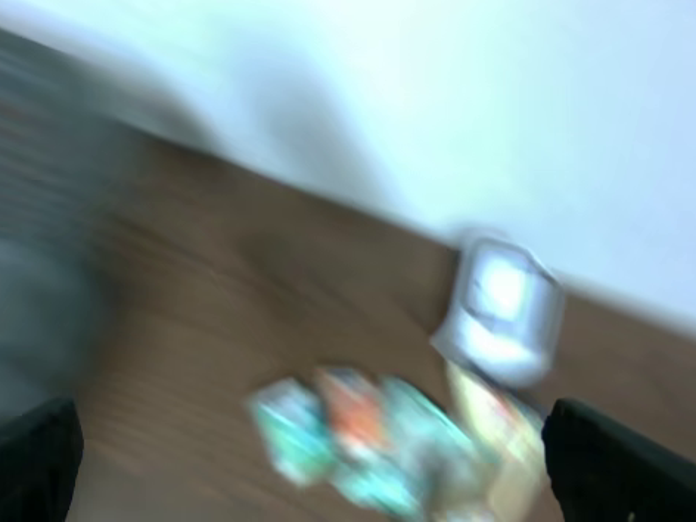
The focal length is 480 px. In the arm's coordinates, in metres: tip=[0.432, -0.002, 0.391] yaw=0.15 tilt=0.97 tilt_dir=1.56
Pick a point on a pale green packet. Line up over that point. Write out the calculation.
Pale green packet: at (283, 403)
Spot straight below the gripper: (205, 492)
Offset right in the picture ≈ 0.069 m
Offset up in the picture ≈ 0.084 m
Picture right, in the arm's axes = (cos(yaw), sin(yaw)) = (cos(0.15), sin(0.15)) = (0.989, 0.149)
Picture up, in the arm's axes = (-sin(yaw), cos(yaw)) = (-0.149, 0.989)
Move = offset right · picture right + offset up · picture up = 0.069 · (0.989, 0.149) + 0.084 · (-0.149, 0.989) = (0.056, 0.093) m
Target = tip + move = (0.432, -0.002) + (0.056, 0.093) = (0.488, 0.091) m
Distance to move = √(0.056² + 0.093²) = 0.109 m
Already lined up (within 0.02 m)? 0.109 ≥ 0.02, so no
